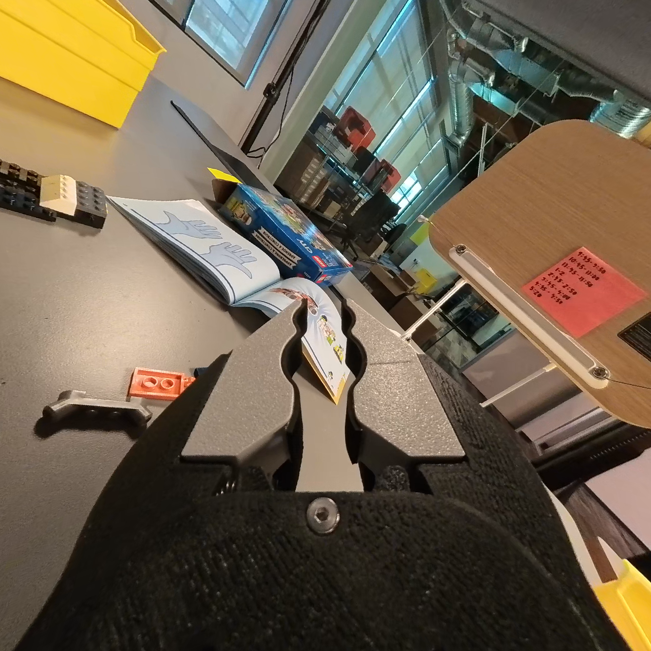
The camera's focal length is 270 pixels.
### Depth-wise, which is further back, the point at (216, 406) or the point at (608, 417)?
the point at (608, 417)

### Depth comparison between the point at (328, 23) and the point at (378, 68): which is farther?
the point at (378, 68)

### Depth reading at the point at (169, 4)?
2.12 meters

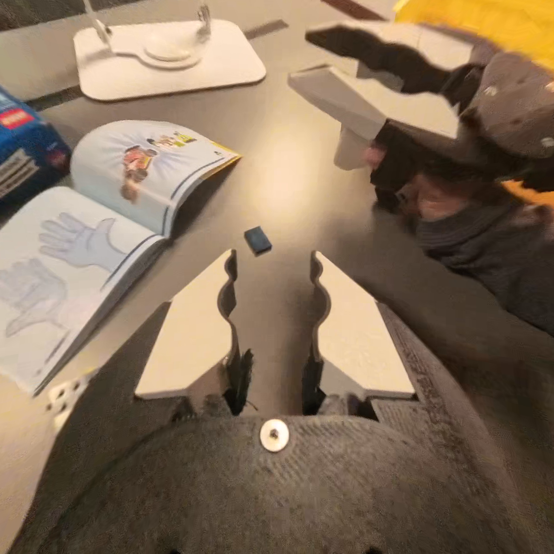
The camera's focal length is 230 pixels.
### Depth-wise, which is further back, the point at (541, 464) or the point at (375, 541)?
the point at (541, 464)

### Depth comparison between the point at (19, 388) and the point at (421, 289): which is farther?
the point at (421, 289)

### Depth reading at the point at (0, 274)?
0.17 meters

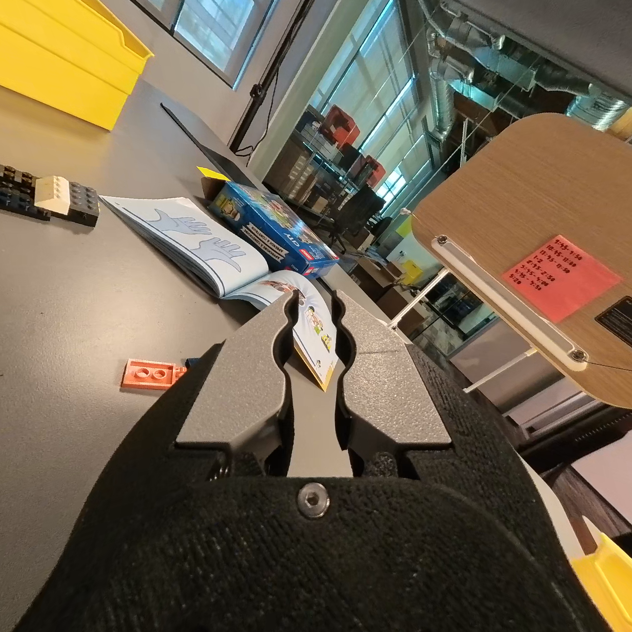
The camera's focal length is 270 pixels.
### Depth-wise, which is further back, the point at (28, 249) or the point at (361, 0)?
the point at (361, 0)

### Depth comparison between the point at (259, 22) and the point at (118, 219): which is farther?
the point at (259, 22)

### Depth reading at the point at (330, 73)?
3.53 meters

